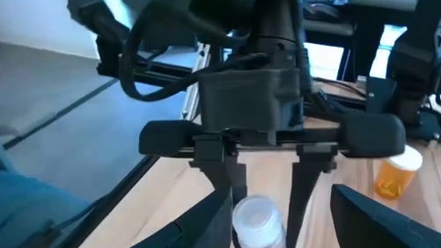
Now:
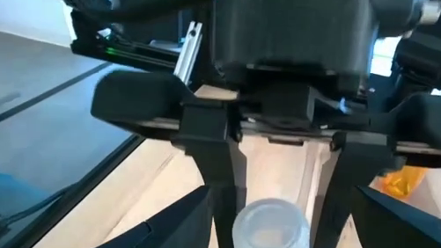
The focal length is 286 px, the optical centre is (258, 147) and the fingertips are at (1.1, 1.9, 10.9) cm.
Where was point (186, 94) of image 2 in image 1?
[195, 132]
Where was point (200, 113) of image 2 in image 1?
[205, 143]
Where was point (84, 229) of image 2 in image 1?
[119, 231]
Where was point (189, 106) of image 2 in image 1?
[198, 140]
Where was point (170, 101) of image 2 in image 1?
[186, 135]
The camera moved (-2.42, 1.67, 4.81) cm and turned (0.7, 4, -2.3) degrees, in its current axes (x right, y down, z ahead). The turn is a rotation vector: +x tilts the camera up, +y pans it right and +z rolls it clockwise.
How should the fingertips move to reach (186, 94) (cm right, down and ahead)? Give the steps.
In image 1: (195, 132)
Lens distortion: small
Corrected for the turn = (195, 132) rotated by (-0.7, -4, 2.3) degrees = (174, 132)
Disparity in y = 132 − 94 = 38 px
Pixels from centre = 132 − 147 = -15 px
Depth = (focal length × move down − pixels from centre × move ahead) / disparity = (286 × 1.67 − (-15) × 4.81) / 38 = (477.62 − (-72.15)) / 38 = 549.77 / 38 = 14.5 cm
Right of the camera = (x − centre x) × depth / focal length = (186 − 258) × 14.5 / 286 = -3.7 cm
Down from the camera = (y − centre y) × depth / focal length = (94 − 147) × 14.5 / 286 = -2.7 cm
From the fingertips = (right, down, depth) − fingertips = (-3.7, -2.7, 14.5) − (1.1, 1.9, 10.9) = (-4.8, -4.6, 3.6) cm
Between the fingers? no
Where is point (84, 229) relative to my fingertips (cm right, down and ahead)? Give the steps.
In image 1: (119, 231)
Lens distortion: small
Corrected for the turn = (119, 231) rotated by (-0.7, -4, 2.3) degrees = (89, 232)
Disparity in x = 89 − 84 = 5 px, too small to triangulate
Depth by eye ≈ 26.7 cm
Right of the camera ≈ -16.4 cm
Down from the camera ≈ 7.8 cm
From the fingertips = (right, down, depth) − fingertips = (-16.4, 7.8, 26.7) − (1.1, 1.9, 10.9) = (-17.5, 5.9, 15.8) cm
Between the fingers? no
